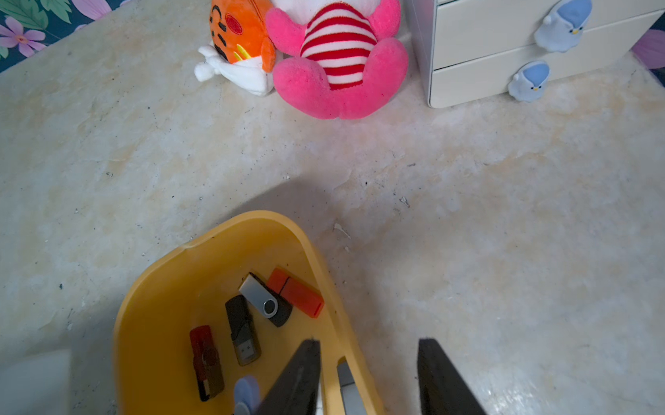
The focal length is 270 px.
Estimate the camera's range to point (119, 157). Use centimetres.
35.7 cm from the camera.
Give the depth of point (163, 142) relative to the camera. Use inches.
Approximately 13.5 in.
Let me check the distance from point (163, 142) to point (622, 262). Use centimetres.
Looks like 46.9 cm.
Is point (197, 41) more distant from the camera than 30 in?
No
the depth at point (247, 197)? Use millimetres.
Its depth is about 292 mm.
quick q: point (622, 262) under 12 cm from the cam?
No
